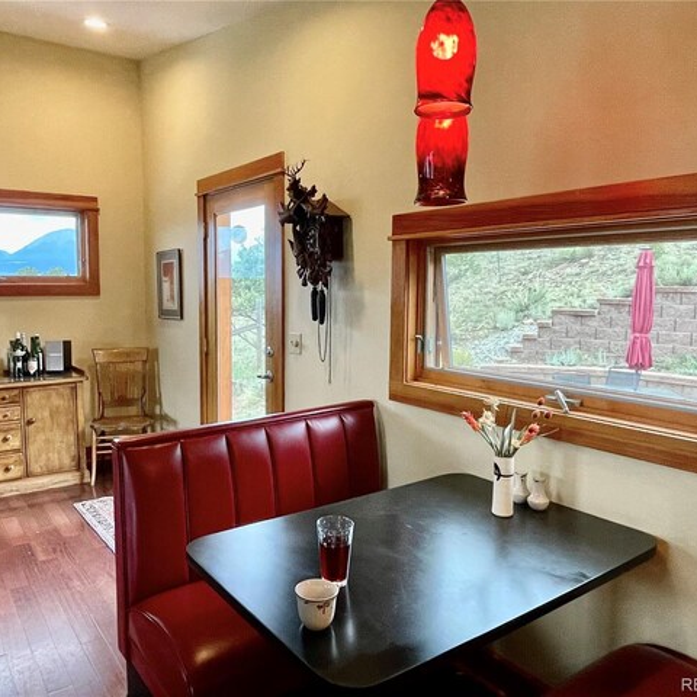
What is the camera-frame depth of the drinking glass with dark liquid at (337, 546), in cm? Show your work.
Opposite edges: (341, 514), (341, 587)
True size parallel to the image plane ≈ 17.1 cm
Apparent size = 587 - 514 = 73 px
Focal length ≈ 600 px
Depth = focal length * true size / apparent size = 600 * 17.1 / 73 = 140.5 cm
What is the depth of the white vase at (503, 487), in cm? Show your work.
Opposite edges: (505, 457), (502, 517)
True size parallel to the image plane ≈ 19.0 cm
Apparent size = sqrt((505 - 502)^2 + (517 - 457)^2) = 60 px
Depth = focal length * true size / apparent size = 600 * 19.0 / 60 = 190.0 cm
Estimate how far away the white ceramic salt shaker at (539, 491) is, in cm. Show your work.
Opposite edges: (538, 472), (538, 511)
True size parallel to the image plane ≈ 12.5 cm
Apparent size = 511 - 472 = 39 px
Depth = focal length * true size / apparent size = 600 * 12.5 / 39 = 192.3 cm
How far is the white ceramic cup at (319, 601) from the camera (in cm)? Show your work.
Opposite edges: (316, 577), (316, 631)
True size parallel to the image plane ≈ 11.2 cm
Apparent size = 631 - 577 = 54 px
Depth = focal length * true size / apparent size = 600 * 11.2 / 54 = 124.4 cm
